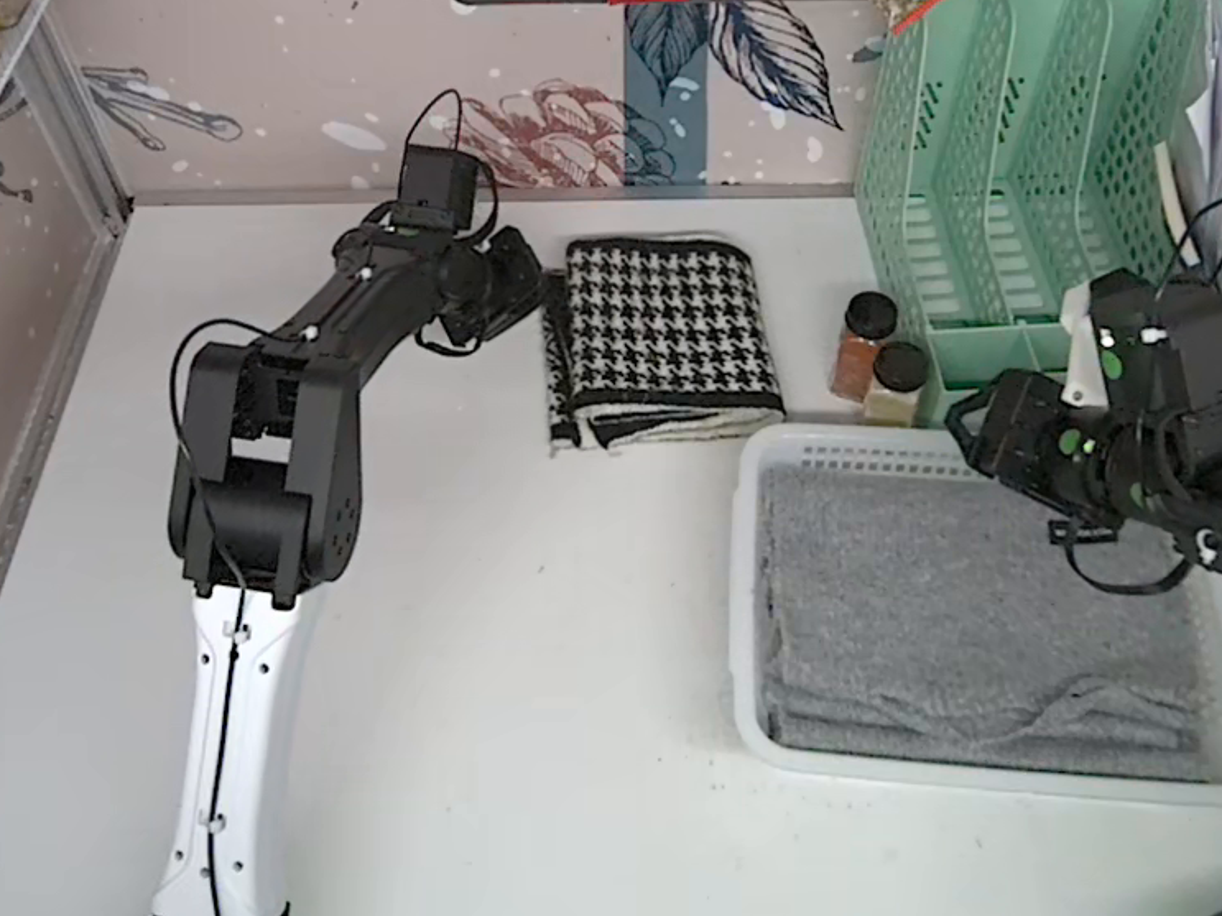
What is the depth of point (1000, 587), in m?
0.876
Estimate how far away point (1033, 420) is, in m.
0.698
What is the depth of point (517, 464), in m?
1.031
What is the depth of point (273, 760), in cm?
66.1
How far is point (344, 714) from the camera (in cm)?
86.9
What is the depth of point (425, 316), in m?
0.844
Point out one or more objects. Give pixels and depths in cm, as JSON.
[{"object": "white plastic basket", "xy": [754, 699], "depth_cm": 80.5}]
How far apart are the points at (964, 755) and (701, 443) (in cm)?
34.0
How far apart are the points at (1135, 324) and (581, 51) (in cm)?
69.3
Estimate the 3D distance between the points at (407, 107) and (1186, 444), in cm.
84.5
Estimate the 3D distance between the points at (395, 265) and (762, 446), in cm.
31.5
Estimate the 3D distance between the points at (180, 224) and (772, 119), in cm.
62.5
